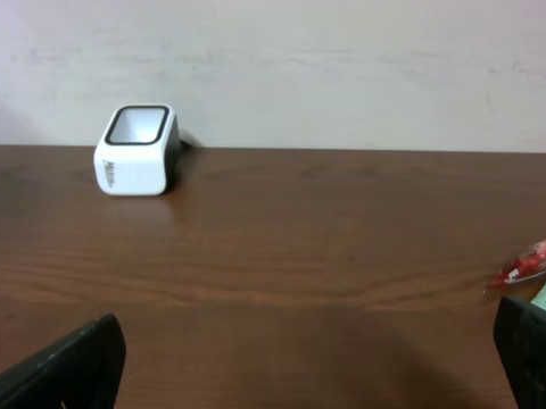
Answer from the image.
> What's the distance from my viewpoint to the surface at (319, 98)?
Roughly 56.2 centimetres.
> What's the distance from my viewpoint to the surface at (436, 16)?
Roughly 48.7 centimetres.
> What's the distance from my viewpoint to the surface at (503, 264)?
Roughly 35.5 centimetres.
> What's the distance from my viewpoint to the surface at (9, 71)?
Roughly 59.5 centimetres.
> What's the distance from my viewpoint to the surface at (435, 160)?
Roughly 56.4 centimetres.
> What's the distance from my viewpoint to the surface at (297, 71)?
Roughly 54.5 centimetres.
